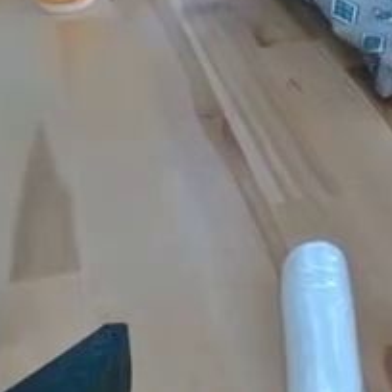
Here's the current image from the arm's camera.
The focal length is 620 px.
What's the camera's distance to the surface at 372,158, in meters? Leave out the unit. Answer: 0.33
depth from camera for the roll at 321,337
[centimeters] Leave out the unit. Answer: 22
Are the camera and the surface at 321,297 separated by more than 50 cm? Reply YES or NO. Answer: NO
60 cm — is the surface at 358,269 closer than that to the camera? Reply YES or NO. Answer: YES
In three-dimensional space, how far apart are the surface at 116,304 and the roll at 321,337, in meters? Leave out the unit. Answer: 0.09
